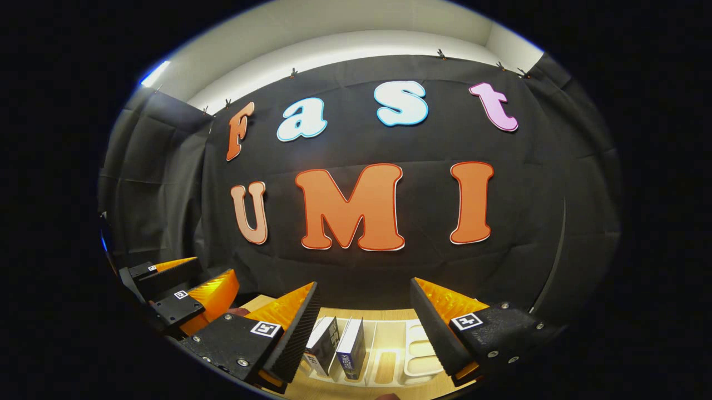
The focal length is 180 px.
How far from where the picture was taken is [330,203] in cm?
56.3

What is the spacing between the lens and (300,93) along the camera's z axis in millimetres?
620

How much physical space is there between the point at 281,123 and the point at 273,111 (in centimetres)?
10.3

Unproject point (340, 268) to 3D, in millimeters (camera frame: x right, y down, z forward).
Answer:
(-56, 254, 597)

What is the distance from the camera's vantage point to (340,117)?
0.57 metres

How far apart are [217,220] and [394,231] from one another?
3.002 ft

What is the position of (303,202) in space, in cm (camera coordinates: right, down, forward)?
(-17.9, -0.9, 59.1)

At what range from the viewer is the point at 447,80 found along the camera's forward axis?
0.47m

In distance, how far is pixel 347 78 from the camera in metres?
0.57

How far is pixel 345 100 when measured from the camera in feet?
1.87

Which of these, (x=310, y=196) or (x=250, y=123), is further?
(x=250, y=123)

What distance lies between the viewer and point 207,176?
0.73 metres

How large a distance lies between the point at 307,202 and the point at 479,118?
70.3 cm

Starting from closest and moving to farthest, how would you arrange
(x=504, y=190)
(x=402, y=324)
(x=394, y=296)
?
(x=402, y=324) < (x=504, y=190) < (x=394, y=296)

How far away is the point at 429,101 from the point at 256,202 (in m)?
0.79

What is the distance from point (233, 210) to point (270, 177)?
1.062 ft

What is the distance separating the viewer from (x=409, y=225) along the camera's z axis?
51.3 centimetres

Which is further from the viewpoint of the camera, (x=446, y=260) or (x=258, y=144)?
(x=258, y=144)

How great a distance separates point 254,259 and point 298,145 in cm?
63.2

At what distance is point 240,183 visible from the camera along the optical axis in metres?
0.69

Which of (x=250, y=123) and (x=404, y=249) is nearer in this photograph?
(x=404, y=249)

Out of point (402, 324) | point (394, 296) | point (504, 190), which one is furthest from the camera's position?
point (394, 296)

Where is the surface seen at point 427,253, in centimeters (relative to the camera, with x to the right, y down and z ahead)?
(22.5, 17.3, 51.8)
